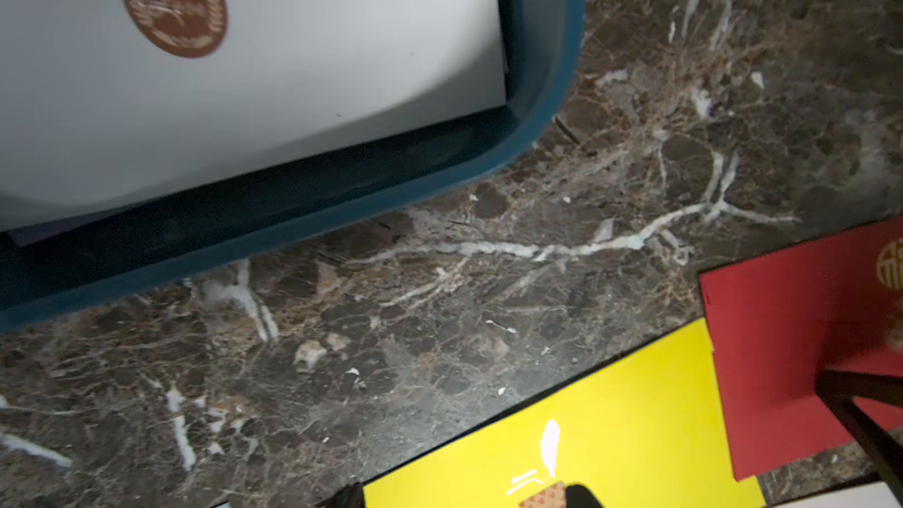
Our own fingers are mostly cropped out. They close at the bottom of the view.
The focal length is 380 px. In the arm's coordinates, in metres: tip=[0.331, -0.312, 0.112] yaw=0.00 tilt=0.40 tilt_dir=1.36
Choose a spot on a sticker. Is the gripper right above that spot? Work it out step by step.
Sticker: at (174, 1)
Where the gripper would land: (438, 380)
Gap right in the image ≈ -0.089 m
Gap up in the image ≈ 0.138 m
Image right, in the arm's axes = (cos(yaw), sin(yaw)) = (cos(0.00), sin(0.00)) = (1.000, 0.000)
Image up, in the arm's axes = (-sin(yaw), cos(yaw)) = (0.000, 1.000)
Move = gap right · image right + gap up · image up = -0.089 · (1.000, 0.000) + 0.138 · (0.000, 1.000) = (-0.089, 0.138) m
New position = tip + move = (0.331, -0.312) + (-0.089, 0.138) = (0.242, -0.174) m
Length of the move = √((-0.089)² + 0.138²) = 0.164 m
Lined up (within 0.02 m)? 0.164 ≥ 0.02, so no
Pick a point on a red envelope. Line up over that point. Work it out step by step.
Red envelope: at (803, 308)
Where the gripper would land: (438, 380)
Gap right in the image ≈ 0.194 m
Gap up in the image ≈ 0.032 m
Image right, in the arm's axes = (cos(yaw), sin(yaw)) = (cos(0.00), sin(0.00)) = (1.000, 0.000)
Image up, in the arm's axes = (-sin(yaw), cos(yaw)) = (0.000, 1.000)
Move = gap right · image right + gap up · image up = 0.194 · (1.000, 0.000) + 0.032 · (0.000, 1.000) = (0.194, 0.032) m
New position = tip + move = (0.331, -0.312) + (0.194, 0.032) = (0.525, -0.280) m
Length of the move = √(0.194² + 0.032²) = 0.197 m
Lined up before moving (within 0.02 m)? 0.197 ≥ 0.02, so no
